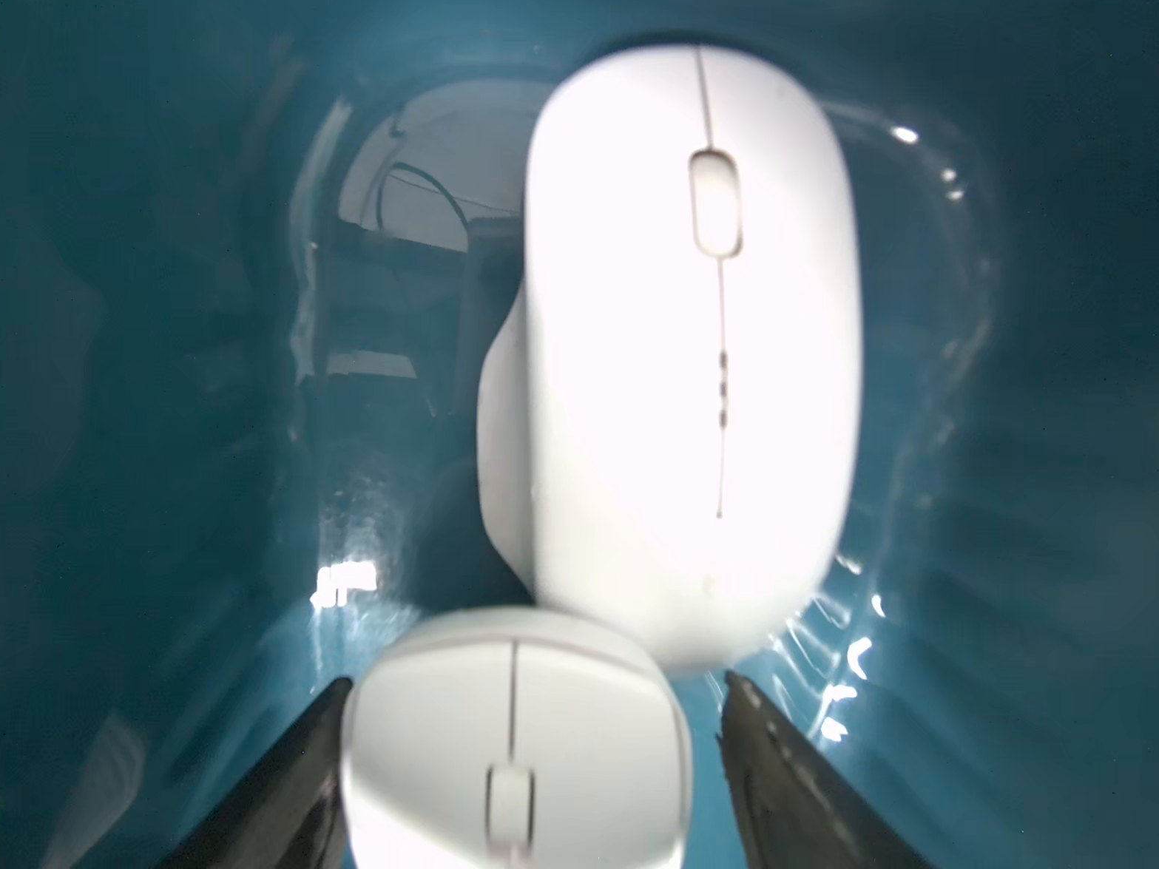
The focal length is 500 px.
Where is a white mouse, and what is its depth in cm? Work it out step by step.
Position in the image: (691, 223)
Edge pixels: (525, 353), (861, 365)
Apparent size = sqrt((861 - 525)^2 + (365 - 353)^2) = 336 px
Actual size ≈ 5.8 cm
Depth = focal length * actual size / apparent size = 500 * 5.8 / 336 = 8.6 cm
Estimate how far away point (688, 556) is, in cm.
8.7
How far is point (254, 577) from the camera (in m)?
0.098
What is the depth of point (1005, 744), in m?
0.095
